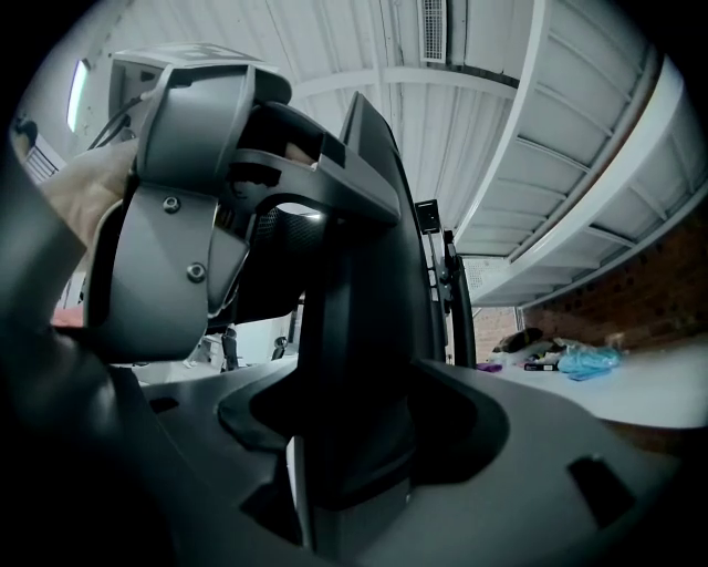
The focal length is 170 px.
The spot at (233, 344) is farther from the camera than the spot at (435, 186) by 38 centimetres.
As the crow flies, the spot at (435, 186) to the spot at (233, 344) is 358 centimetres.
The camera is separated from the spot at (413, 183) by 175 centimetres.
